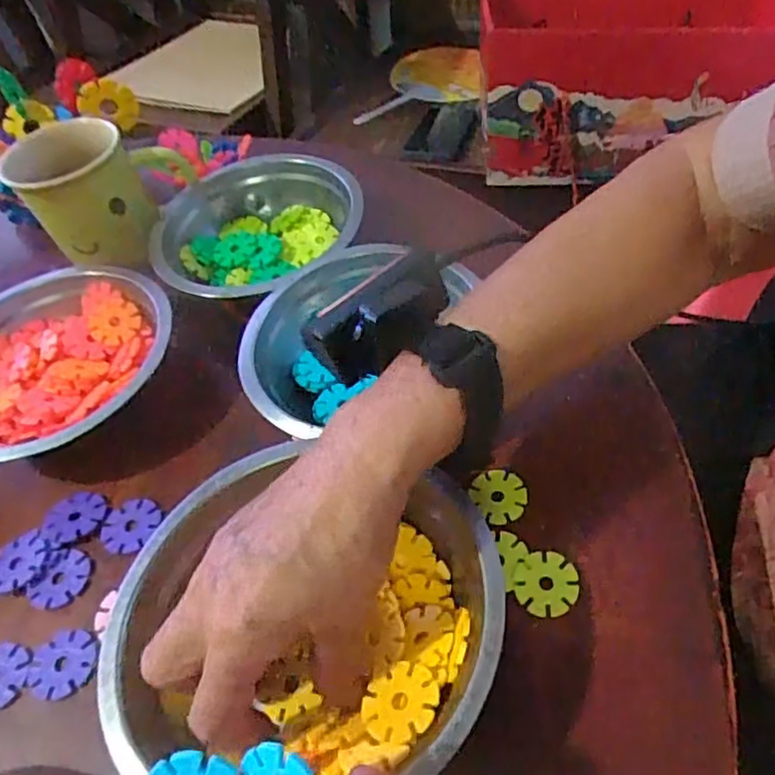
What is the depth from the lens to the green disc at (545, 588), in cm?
31.5
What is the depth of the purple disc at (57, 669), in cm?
31.2
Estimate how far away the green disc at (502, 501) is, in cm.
34.5
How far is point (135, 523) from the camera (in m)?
0.355
